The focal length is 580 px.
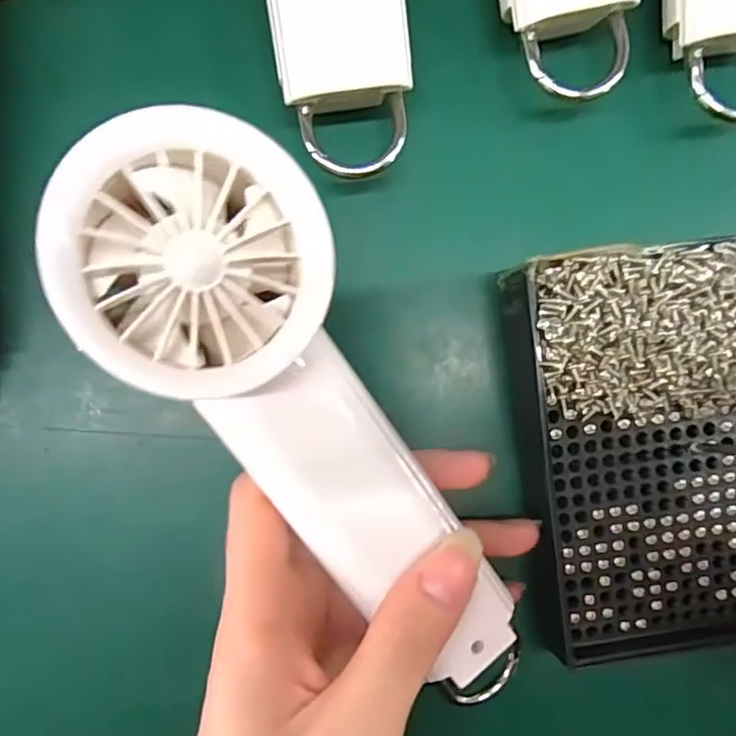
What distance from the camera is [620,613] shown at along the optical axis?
199 millimetres

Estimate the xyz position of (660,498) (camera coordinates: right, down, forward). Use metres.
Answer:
(0.101, 0.046, 0.201)

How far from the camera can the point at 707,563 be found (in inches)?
7.96

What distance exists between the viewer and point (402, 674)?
141mm

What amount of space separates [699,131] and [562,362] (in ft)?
0.344

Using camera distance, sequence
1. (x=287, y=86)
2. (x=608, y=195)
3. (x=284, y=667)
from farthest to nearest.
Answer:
(x=608, y=195), (x=287, y=86), (x=284, y=667)

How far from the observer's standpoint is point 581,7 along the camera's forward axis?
20.0cm

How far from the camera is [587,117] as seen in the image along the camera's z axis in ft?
0.726

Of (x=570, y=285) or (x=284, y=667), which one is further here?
(x=570, y=285)

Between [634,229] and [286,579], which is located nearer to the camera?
[286,579]

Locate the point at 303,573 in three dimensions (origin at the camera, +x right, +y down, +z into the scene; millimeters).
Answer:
(-20, 64, 171)

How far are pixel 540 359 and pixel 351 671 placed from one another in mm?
111

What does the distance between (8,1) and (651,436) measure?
0.246 metres

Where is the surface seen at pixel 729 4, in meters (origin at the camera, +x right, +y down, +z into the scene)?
(0.112, -0.110, 0.203)

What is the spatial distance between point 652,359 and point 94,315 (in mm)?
166

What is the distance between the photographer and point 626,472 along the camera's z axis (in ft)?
0.661

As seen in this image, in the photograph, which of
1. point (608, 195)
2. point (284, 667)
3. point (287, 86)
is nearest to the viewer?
point (284, 667)

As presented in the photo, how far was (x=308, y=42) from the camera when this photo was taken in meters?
0.190

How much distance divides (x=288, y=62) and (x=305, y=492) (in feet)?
0.425

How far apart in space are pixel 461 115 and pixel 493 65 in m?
0.018

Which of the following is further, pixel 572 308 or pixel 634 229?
pixel 634 229

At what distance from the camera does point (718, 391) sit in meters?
0.200

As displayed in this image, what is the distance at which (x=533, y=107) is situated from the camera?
0.725 ft
